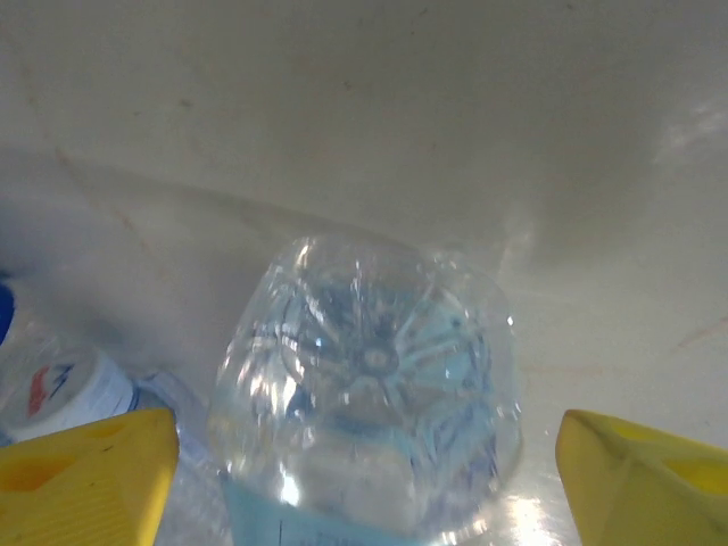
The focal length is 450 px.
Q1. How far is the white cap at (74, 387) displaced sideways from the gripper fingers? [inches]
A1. 3 to the left

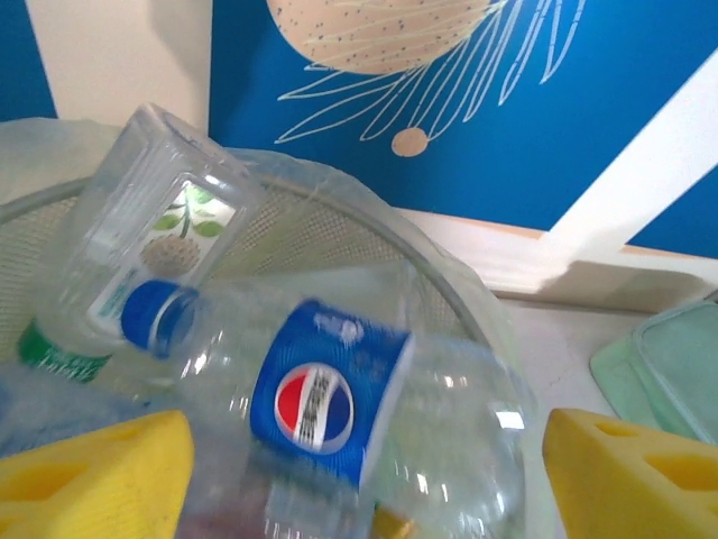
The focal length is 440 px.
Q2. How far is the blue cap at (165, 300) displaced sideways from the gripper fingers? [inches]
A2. 3 to the left

